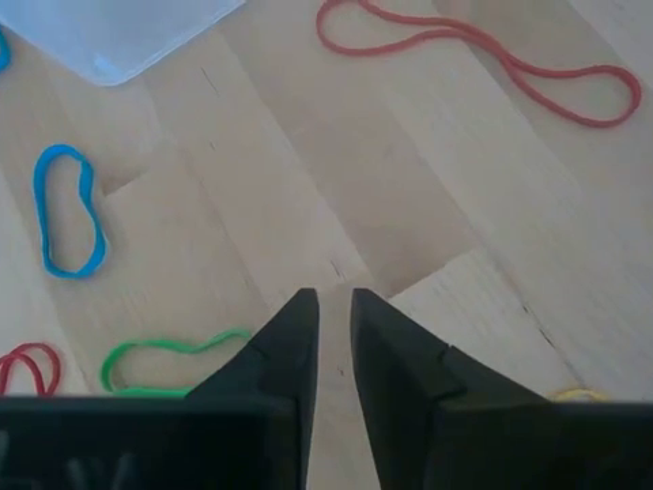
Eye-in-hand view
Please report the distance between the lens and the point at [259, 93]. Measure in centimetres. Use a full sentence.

Relative to the camera, the point at [259, 93] sits at a depth of 21.7 centimeters.

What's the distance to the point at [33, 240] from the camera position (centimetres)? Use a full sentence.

Measured from the camera, the point at [33, 240] is 21.4 centimeters away.

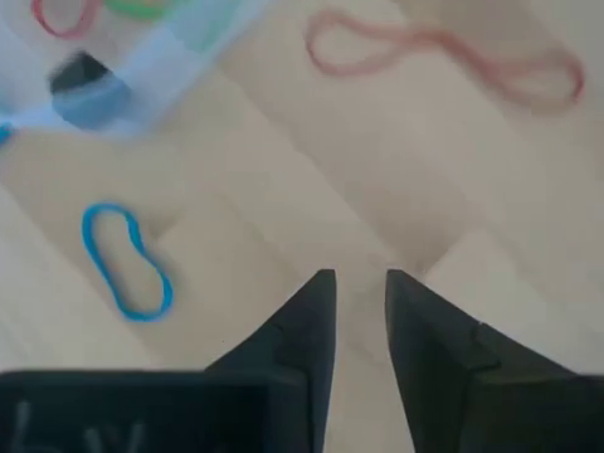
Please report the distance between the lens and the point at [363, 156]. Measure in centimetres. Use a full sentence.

Relative to the camera, the point at [363, 156] sits at a depth of 22.0 centimeters.

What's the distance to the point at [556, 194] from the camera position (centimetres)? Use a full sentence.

Measured from the camera, the point at [556, 194] is 20.7 centimeters away.

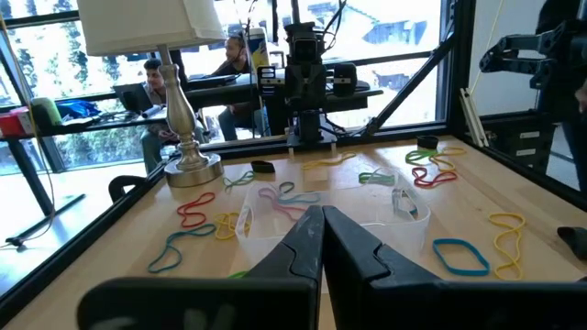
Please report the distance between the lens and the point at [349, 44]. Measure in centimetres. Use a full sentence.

Relative to the camera, the point at [349, 44] sits at a depth of 244.1 centimeters.

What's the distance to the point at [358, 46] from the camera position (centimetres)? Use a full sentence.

Measured from the camera, the point at [358, 46] is 245.2 centimeters away.

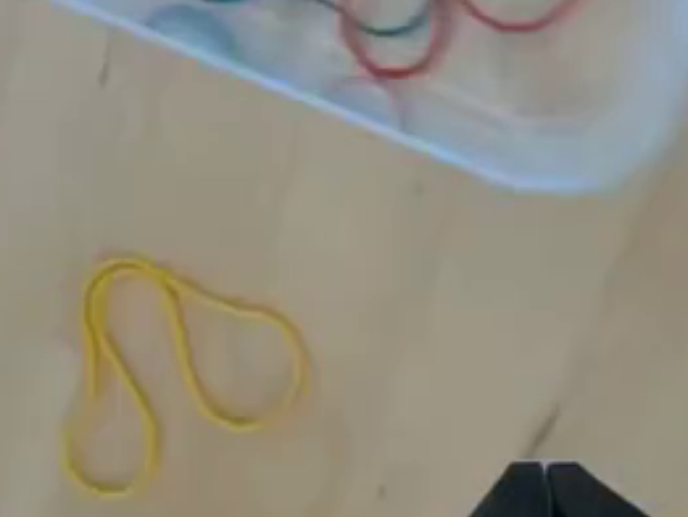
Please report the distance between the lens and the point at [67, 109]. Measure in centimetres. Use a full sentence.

Relative to the camera, the point at [67, 109] sits at a depth of 27.7 centimeters.

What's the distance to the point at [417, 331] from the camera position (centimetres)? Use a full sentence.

Measured from the camera, the point at [417, 331] is 25.6 centimeters away.

